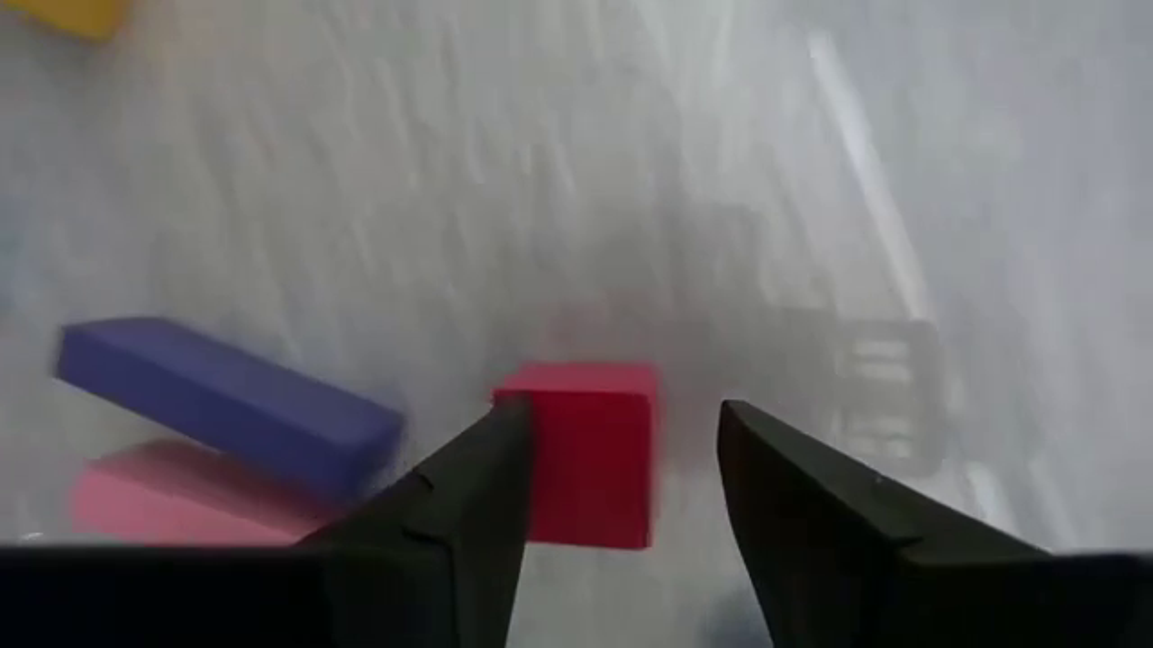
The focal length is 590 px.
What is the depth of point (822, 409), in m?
0.13
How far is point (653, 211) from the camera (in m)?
0.13
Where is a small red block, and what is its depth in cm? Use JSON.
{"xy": [595, 398], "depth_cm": 10.3}
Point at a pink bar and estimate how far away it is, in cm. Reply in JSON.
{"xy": [166, 494], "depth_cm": 13.4}
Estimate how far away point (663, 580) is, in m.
0.14
